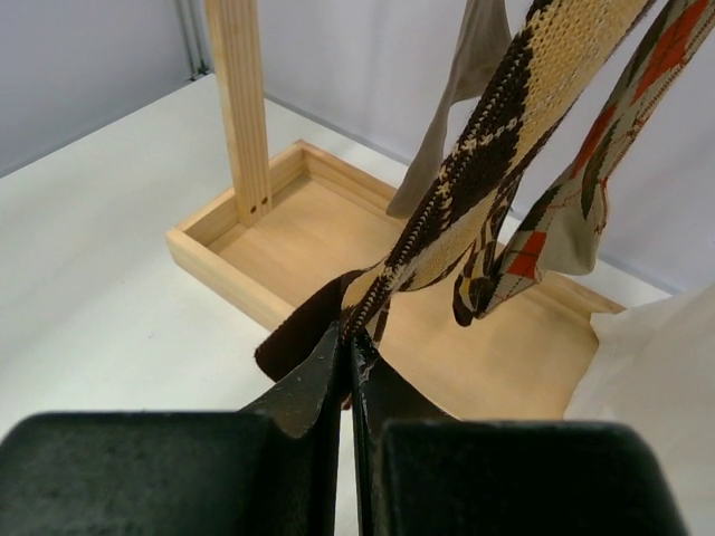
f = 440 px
So how far away from us is the point at (556,341) in this picture? No need to be exact. Answer in a sentence.
In this image, the depth of the point at (556,341) is roughly 49cm.
What's the z-distance of the point at (352,56) from the camera? No need to be exact. Answer in a sentence.
The depth of the point at (352,56) is 65cm.
what depth is the point at (267,115) at
No need to be exact. Answer in a sentence.
Measured from the camera, the point at (267,115) is 73cm away.
